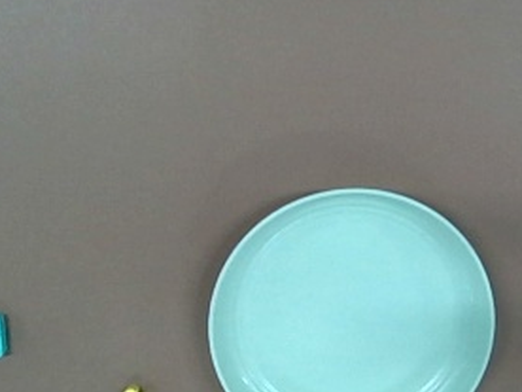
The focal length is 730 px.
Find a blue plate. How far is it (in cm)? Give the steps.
Location: (352, 317)
Endpoints: (208, 324), (494, 324)
Span in the image = 494 - 208 = 286 px
True span ≈ 19.9 cm
Depth = focal length × true span / span in the image = 730 × 19.9 / 286 = 50.8 cm
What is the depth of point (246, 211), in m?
0.511
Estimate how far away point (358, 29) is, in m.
0.491
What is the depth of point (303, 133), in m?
0.503
